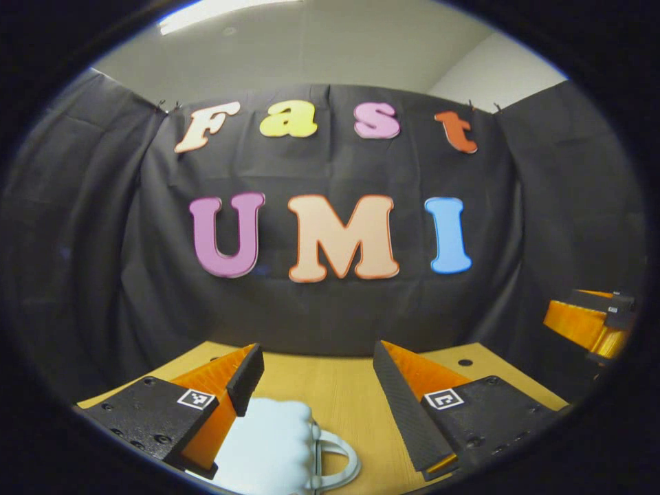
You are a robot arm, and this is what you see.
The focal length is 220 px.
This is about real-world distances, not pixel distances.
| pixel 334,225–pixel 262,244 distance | 24 cm |
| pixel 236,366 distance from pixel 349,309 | 61 cm |
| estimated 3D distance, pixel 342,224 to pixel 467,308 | 58 cm |
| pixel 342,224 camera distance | 69 cm |
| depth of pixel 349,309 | 68 cm |
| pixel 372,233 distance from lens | 68 cm |
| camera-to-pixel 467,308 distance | 67 cm |
